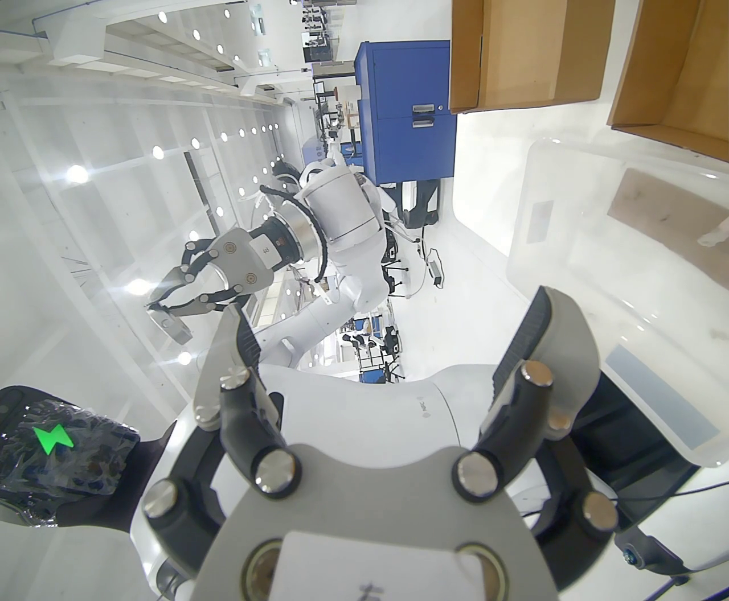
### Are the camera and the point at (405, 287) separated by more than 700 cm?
No

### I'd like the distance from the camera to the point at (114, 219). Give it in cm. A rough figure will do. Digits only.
318

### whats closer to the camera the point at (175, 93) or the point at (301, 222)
point at (301, 222)

